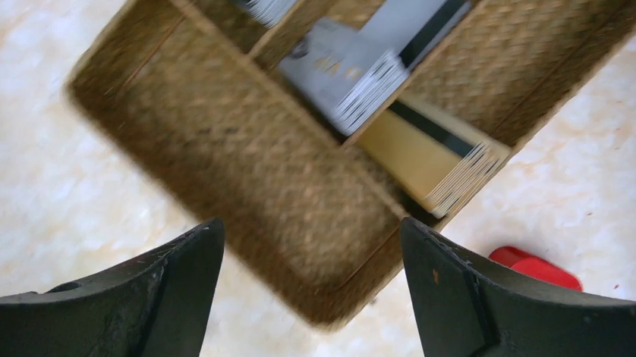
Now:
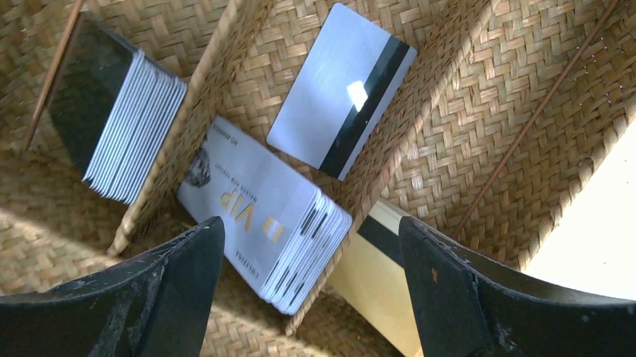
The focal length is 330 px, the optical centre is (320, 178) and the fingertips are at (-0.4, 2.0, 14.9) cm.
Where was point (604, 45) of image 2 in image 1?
[610, 27]
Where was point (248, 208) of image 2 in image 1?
[336, 64]
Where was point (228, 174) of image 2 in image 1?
[323, 49]
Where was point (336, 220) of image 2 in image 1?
[397, 72]
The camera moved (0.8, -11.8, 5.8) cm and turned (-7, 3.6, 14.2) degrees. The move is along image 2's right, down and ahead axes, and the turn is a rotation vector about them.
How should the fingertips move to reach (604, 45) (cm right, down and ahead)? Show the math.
Match in image 1: (610, 27)
Lens distortion: small
Without the rotation = (610, 27) rotated by (7, -3.6, -14.2) degrees = (545, -84)
Parallax in y = -84 - 45 = -129 px
Pixels from centre = -84 - 178 = -262 px
Depth = (focal length * move down - pixels from centre * move ahead) / parallax = (330 * (-11.8) - (-262) * 5.8) / (-129) = (-3894 - (-1519.6)) / (-129) = -2374.4 / (-129) = 18.4 cm
Right of the camera ≈ 16.1 cm
Down from the camera ≈ -7.5 cm
From the fingertips = (right, down, depth) - fingertips = (16.1, -7.5, 18.4) - (-0.4, 2.0, 14.9) = (16.5, -9.5, 3.5) cm
If I closed now, would that point be between the fingertips? no
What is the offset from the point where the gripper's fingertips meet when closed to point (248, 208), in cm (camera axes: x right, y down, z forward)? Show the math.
Match in image 1: (336, 64)
Lens distortion: small
Without the rotation = (336, 64) rotated by (7, -3.6, -14.2) degrees = (281, 19)
Parallax in y = 19 - 208 = -189 px
Pixels from centre = 19 - 178 = -159 px
Depth = (focal length * move down - pixels from centre * move ahead) / parallax = (330 * (-11.8) - (-159) * 5.8) / (-189) = (-3894 - (-922.2)) / (-189) = -2971.8 / (-189) = 15.7 cm
Right of the camera = (x - centre x) * depth / focal length = (248 - 320) * 15.7 / 330 = -3.4 cm
Down from the camera = (y - centre y) * depth / focal length = (208 - 178) * 15.7 / 330 = 1.4 cm
From the fingertips = (right, down, depth) - fingertips = (-3.4, 1.4, 15.7) - (-0.4, 2.0, 14.9) = (-3.0, -0.6, 0.8) cm
If I closed now, would that point be between the fingertips? maybe
